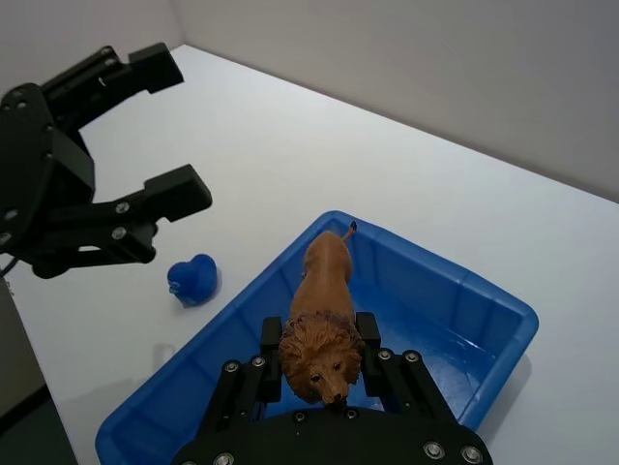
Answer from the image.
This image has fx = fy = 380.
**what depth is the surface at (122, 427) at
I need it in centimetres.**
The distance from the camera to the surface at (122, 427) is 24.5 cm.

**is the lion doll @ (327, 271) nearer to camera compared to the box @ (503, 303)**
Yes.

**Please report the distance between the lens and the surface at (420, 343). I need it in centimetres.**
The depth of the surface at (420, 343) is 30.7 cm.

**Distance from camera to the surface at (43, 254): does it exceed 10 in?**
No.

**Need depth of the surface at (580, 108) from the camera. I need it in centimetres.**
Along the camera's viewing axis, the surface at (580, 108) is 34.8 cm out.

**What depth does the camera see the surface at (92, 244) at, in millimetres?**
The surface at (92, 244) sits 135 mm from the camera.

